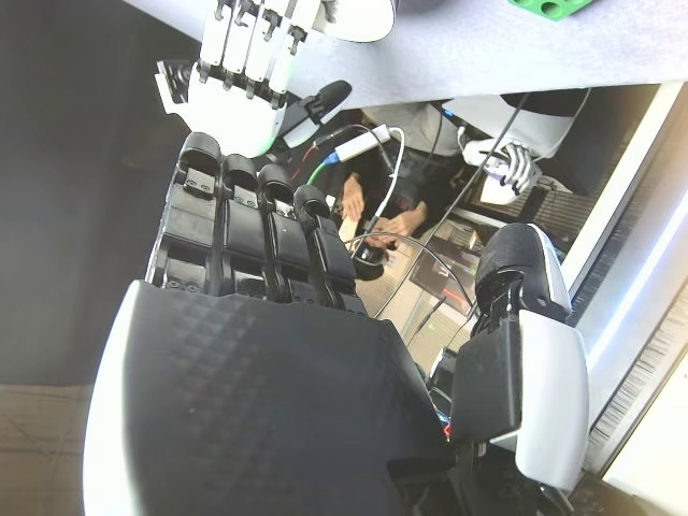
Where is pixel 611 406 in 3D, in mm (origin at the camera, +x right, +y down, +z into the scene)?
(296, 142, 405)

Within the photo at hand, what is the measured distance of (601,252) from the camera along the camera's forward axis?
0.457 meters

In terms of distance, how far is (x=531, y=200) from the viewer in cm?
170.2

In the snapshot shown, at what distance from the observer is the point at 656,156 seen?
43.9cm

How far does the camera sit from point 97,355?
99.9 cm

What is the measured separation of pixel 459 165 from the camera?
5.694ft

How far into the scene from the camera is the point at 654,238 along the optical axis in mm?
418

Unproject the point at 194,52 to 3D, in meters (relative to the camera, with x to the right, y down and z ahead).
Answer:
(-0.405, -0.586, 0.884)

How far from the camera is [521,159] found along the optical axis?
0.957 m

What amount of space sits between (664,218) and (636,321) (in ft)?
0.423

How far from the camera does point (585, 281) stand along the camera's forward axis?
46.0 centimetres

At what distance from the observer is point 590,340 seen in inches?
17.12

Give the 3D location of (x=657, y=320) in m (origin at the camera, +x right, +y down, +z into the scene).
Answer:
(0.344, 0.042, 0.396)
